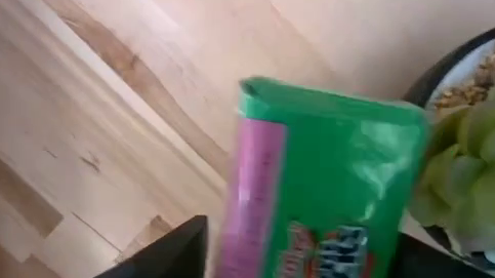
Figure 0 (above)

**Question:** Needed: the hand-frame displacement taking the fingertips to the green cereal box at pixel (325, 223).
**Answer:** right by 0.006 metres / up by 0.018 metres / back by 0.028 metres

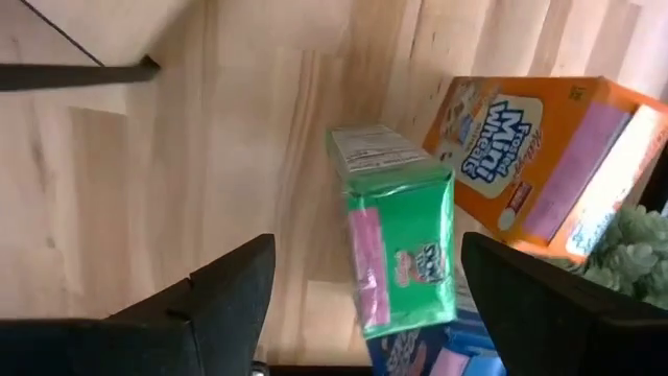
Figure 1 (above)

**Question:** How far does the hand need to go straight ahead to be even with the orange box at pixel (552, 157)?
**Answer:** about 0.037 metres

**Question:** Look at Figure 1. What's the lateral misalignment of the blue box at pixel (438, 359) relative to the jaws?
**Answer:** right by 0.035 metres

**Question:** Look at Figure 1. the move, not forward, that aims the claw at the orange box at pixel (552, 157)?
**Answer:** right by 0.075 metres / up by 0.020 metres

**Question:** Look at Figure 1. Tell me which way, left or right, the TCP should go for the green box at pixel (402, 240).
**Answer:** right

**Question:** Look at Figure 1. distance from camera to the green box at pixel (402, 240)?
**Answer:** about 0.124 metres

